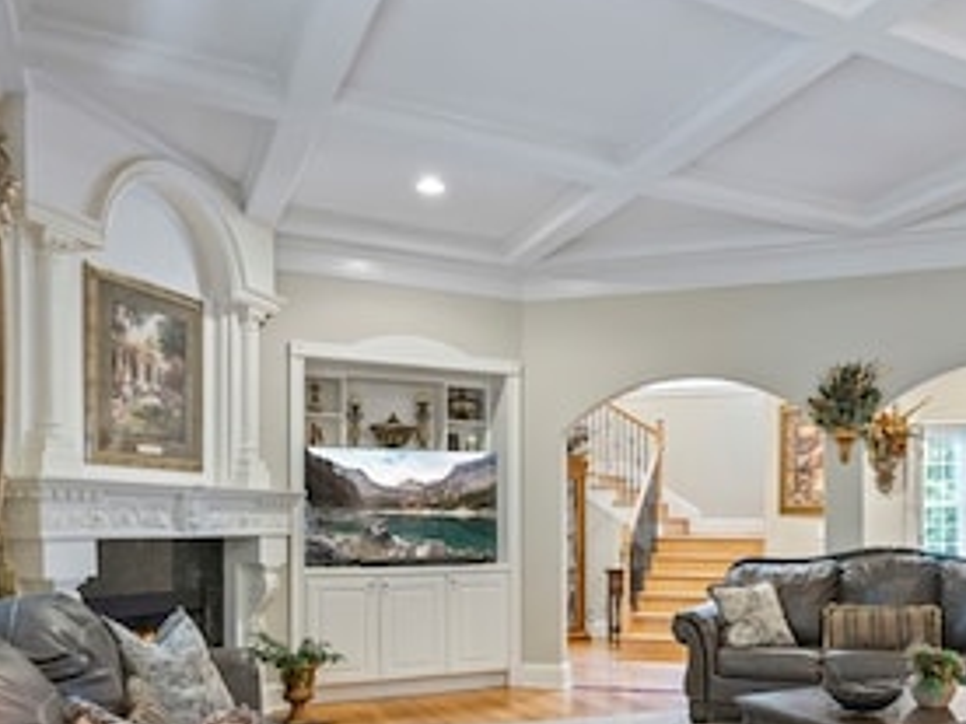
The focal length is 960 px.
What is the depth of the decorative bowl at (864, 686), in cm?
371.5
